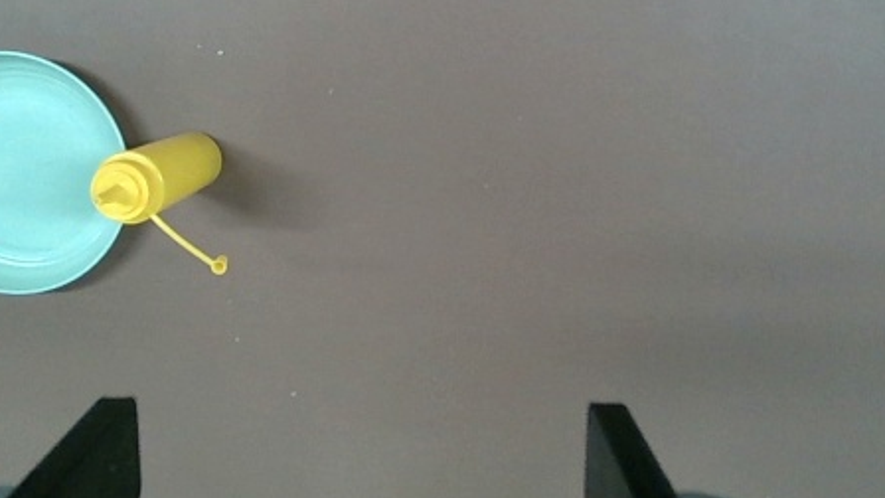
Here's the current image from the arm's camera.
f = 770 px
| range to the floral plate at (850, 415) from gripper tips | floral plate not visible |
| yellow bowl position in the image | not in the image |
| sideways move to the yellow squeeze bottle at (159, 176) | left by 6.1 in |
